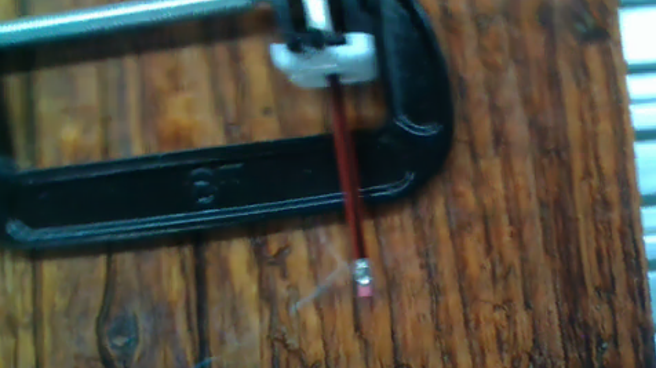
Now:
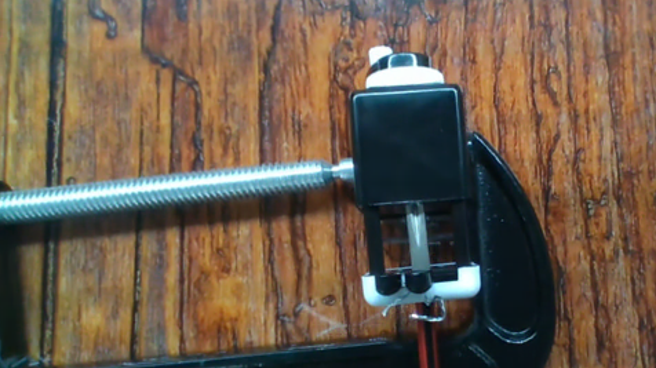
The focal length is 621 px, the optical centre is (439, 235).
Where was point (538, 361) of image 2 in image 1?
[444, 153]
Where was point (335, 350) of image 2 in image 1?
[272, 143]
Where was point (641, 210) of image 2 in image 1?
[526, 24]
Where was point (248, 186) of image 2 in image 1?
[188, 9]
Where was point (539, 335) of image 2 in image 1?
[443, 129]
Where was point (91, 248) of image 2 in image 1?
[63, 75]
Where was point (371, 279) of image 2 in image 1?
[281, 45]
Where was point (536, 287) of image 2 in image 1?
[437, 87]
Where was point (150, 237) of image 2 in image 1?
[112, 63]
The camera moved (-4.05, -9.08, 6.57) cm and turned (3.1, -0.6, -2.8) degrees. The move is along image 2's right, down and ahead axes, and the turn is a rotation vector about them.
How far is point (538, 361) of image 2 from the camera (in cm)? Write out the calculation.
In image 1: (444, 153)
Lens distortion: small
With the camera's turn undone = (444, 153) rotated by (-3.1, 0.6, 2.8) degrees = (454, 187)
Shift in y = 187 - 361 = -174 px
Pixels from centre = 187 - 235 = -48 px
Depth = (focal length * move down - pixels from centre * move ahead) / shift = (621 * (-9.08) - (-48) * 6.57) / (-174) = (-5638.68 - (-315.36)) / (-174) = -5323.32 / (-174) = 30.6 cm
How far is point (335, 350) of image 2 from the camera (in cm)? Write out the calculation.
In image 1: (272, 143)
Lens distortion: small
With the camera's turn undone = (272, 143) rotated by (-3.1, 0.6, 2.8) degrees = (284, 169)
Shift in y = 169 - 350 = -181 px
Pixels from centre = 169 - 235 = -66 px
Depth = (focal length * move down - pixels from centre * move ahead) / shift = (621 * (-9.08) - (-66) * 6.57) / (-181) = (-5638.68 - (-433.62)) / (-181) = -5205.06 / (-181) = 28.8 cm
